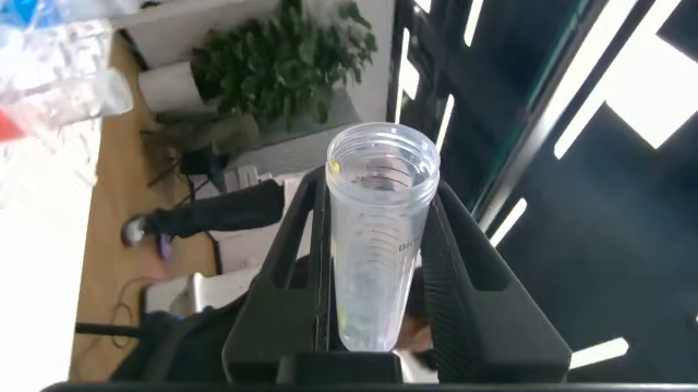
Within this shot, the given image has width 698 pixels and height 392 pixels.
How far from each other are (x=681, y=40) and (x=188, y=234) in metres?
3.407

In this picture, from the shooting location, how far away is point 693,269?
2739 millimetres

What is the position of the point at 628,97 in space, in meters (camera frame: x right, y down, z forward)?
(2.026, -0.737, 2.511)

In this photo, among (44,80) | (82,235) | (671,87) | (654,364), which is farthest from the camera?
(654,364)

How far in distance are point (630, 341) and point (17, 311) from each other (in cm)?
462.7

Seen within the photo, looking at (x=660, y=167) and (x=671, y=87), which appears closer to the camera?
(x=671, y=87)

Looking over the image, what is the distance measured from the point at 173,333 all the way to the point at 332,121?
2639mm

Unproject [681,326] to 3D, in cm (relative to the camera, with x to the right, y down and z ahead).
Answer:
(285.4, 107.6, 299.1)

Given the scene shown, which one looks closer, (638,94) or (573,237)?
(638,94)

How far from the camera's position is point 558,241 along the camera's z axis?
12.552 ft

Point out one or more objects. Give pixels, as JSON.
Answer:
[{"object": "emptied tube", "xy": [376, 245]}]

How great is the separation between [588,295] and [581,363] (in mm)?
1051

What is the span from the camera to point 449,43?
4.199 m

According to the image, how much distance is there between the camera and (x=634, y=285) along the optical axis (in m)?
3.235

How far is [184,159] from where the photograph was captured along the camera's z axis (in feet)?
8.622

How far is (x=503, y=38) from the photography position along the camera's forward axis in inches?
139.51

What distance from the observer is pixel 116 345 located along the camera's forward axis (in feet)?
4.948

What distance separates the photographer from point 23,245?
275 millimetres
